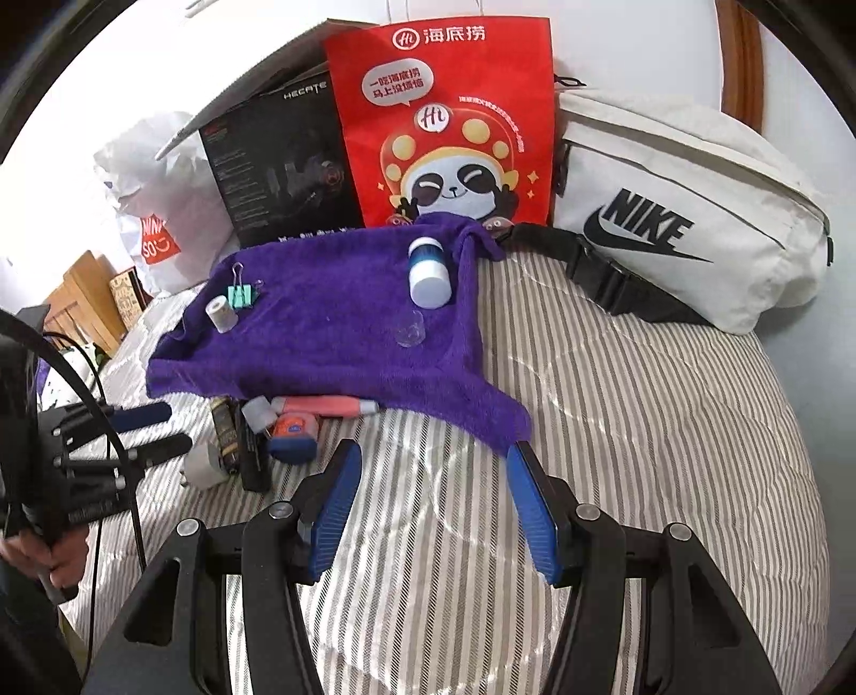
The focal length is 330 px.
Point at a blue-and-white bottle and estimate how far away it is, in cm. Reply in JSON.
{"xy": [428, 273], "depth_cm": 27.3}
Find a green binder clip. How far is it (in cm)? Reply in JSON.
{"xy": [244, 294], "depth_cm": 33.8}
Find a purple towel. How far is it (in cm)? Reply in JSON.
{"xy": [332, 321], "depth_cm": 30.2}
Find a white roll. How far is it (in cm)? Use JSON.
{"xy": [221, 313], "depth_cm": 30.4}
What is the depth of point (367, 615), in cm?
14.3
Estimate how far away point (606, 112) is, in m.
0.216
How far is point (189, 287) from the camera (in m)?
0.417
